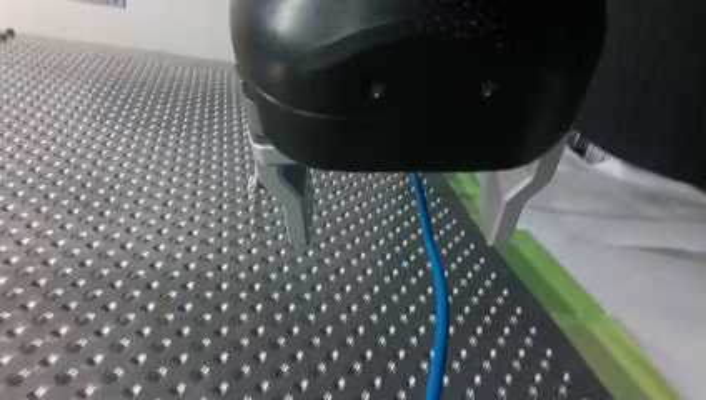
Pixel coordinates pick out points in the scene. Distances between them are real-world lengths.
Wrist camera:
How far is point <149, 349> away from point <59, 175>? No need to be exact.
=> 8 in
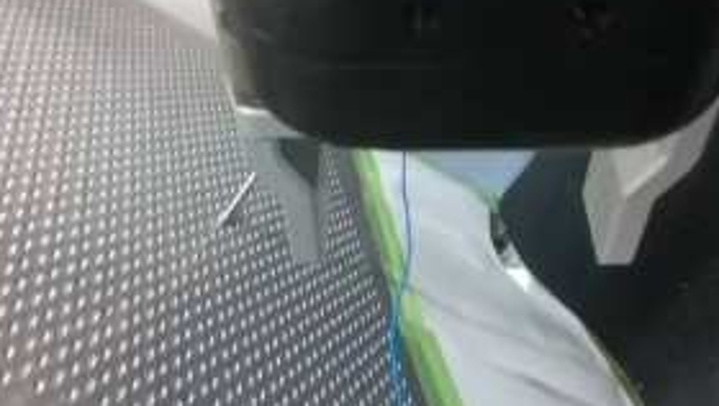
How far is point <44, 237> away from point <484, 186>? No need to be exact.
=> 36 in
